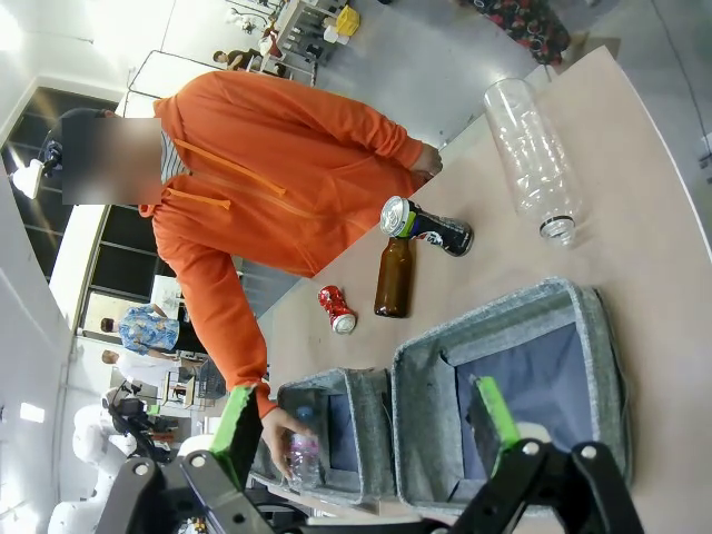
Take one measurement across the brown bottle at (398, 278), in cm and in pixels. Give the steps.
Actual size ≈ 5.3 cm
Edges: (379, 275), (410, 280)
Size in the image = sqrt((410 - 379)^2 + (280 - 275)^2) = 31 px
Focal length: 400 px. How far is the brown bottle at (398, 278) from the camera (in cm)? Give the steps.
Depth = focal length * actual size / size in the image = 400 * 5.3 / 31 = 68.4 cm
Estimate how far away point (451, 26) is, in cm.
236.2
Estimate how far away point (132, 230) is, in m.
5.773
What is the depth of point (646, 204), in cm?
33.6
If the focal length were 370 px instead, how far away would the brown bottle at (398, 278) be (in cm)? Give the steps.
Depth = focal length * actual size / size in the image = 370 * 5.3 / 31 = 63.3 cm
